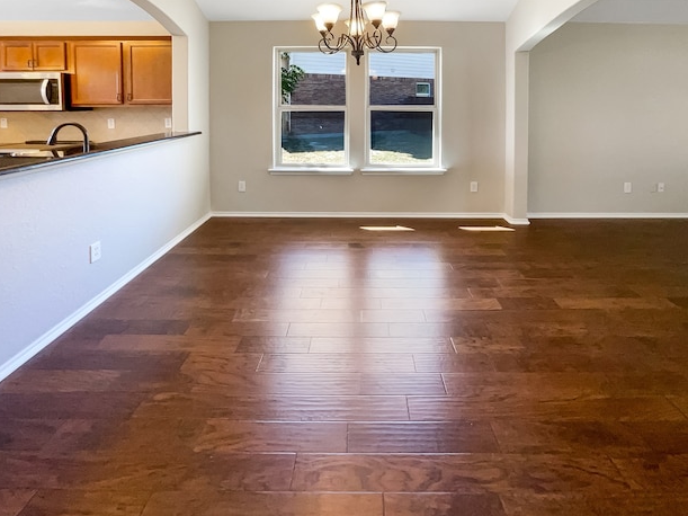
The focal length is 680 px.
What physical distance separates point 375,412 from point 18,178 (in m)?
1.83

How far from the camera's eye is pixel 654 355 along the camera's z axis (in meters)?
3.17

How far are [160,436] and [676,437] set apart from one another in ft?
5.83

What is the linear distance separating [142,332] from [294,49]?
4.80 m

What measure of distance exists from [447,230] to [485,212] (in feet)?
3.33

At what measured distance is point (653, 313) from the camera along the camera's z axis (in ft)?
12.6

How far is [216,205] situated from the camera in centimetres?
767

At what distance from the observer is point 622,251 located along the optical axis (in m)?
5.65

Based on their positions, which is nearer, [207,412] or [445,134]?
[207,412]

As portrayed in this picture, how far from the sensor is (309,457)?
7.25 feet

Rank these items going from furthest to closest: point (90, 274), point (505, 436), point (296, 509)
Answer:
1. point (90, 274)
2. point (505, 436)
3. point (296, 509)

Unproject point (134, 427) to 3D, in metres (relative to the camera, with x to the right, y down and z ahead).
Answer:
(-0.74, 0.60, 2.42)

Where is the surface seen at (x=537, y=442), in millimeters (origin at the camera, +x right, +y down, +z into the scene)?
(659, 626, 2312)

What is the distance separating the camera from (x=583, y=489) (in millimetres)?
2007

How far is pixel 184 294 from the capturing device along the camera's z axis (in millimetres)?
4275

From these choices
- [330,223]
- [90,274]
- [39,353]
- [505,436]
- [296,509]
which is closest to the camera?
[296,509]

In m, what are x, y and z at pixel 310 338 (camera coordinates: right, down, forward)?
(-0.17, 0.41, 3.43)

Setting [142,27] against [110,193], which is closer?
[110,193]

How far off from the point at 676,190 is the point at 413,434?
6.40 meters

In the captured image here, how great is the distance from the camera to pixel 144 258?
16.4 ft

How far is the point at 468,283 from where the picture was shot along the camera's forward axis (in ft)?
15.1

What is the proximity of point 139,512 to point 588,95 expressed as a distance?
687cm

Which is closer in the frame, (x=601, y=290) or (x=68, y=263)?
(x=68, y=263)
